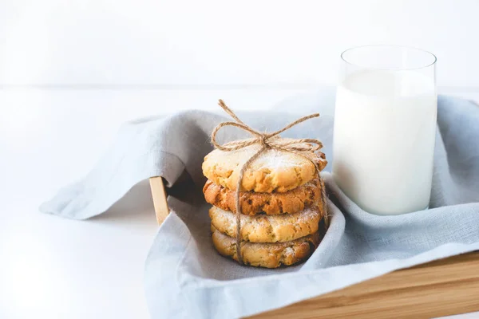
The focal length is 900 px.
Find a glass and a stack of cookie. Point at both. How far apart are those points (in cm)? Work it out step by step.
Glass: at (386, 128), depth: about 60.0 cm
Stack of cookie: at (265, 204), depth: about 57.8 cm
Offset in the image plane: about 9.5 cm
Depth offset = 60.0 - 57.8 = 2.2 cm
Distance = sqrt(offset in the image plane^2 + depth offset^2) = sqrt(9.5^2 + 2.2^2) = 9.8 cm
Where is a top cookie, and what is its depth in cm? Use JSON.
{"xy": [262, 169], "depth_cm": 57.6}
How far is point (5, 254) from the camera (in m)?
0.624
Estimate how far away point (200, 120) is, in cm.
69.5
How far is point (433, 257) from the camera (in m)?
0.532
